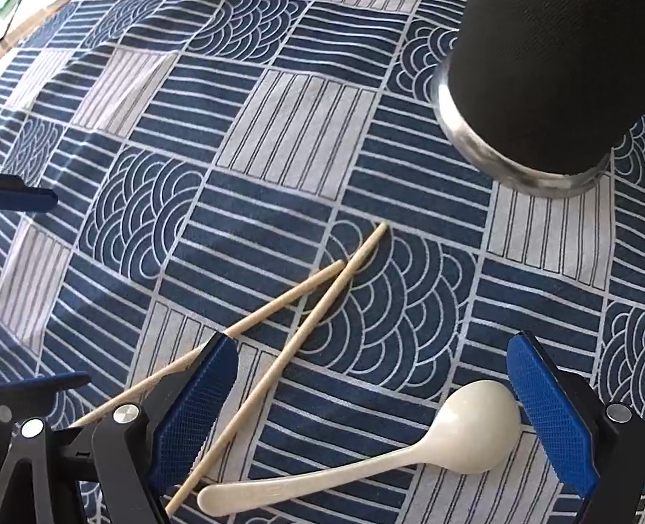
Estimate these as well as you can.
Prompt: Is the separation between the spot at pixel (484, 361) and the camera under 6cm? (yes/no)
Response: No.

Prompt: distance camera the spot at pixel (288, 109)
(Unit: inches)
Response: Maybe 8in.

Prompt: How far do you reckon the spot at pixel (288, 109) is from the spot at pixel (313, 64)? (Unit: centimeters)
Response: I'd say 4cm.

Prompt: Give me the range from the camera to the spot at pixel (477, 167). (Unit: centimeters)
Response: About 18cm.

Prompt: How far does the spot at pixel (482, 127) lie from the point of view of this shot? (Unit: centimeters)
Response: Close to 16cm.

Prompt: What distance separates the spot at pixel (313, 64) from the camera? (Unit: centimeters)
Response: The depth is 20cm.

